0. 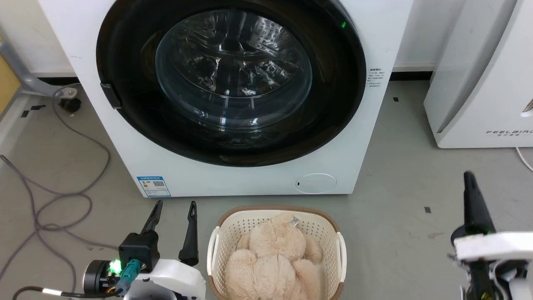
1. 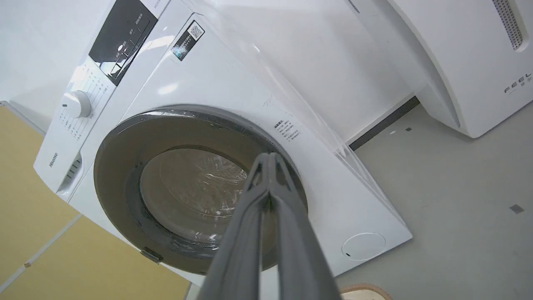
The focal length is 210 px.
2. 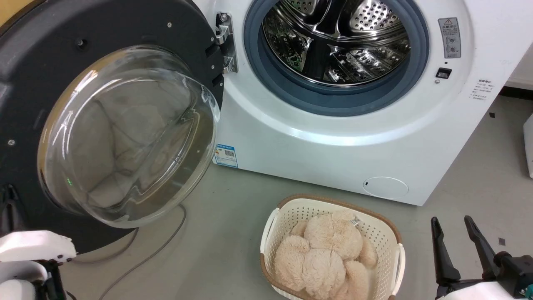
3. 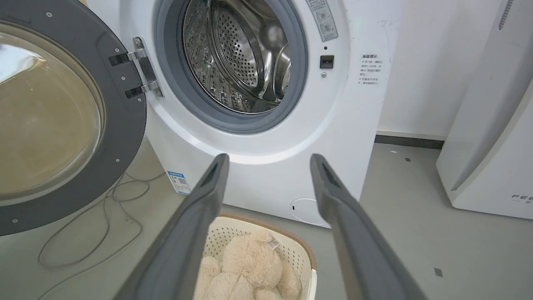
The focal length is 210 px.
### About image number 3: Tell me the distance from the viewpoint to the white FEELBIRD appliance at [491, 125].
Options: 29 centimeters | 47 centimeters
47 centimeters

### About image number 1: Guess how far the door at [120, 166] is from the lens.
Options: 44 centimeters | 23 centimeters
44 centimeters

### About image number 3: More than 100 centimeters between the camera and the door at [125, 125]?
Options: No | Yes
No

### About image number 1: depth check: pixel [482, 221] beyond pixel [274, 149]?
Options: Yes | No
Yes

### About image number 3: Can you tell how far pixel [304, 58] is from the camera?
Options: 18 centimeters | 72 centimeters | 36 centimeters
36 centimeters

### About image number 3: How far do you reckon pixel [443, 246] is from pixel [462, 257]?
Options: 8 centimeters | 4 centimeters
4 centimeters

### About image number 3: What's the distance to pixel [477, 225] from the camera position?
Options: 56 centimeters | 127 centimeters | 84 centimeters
56 centimeters

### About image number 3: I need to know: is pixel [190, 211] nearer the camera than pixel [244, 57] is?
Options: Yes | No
Yes

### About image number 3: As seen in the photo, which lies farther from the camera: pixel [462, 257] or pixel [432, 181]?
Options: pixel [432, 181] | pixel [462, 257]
pixel [432, 181]

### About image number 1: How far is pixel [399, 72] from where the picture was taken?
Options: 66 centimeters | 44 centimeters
66 centimeters

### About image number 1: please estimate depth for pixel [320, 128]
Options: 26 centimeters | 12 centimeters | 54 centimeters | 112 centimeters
54 centimeters

